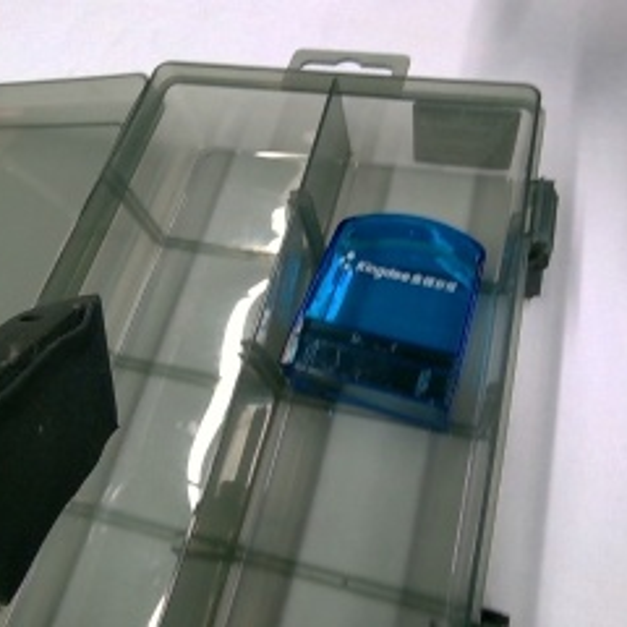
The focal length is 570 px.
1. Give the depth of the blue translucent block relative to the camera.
Approximately 0.160 m.
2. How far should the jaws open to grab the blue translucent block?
Roughly 0.047 m.
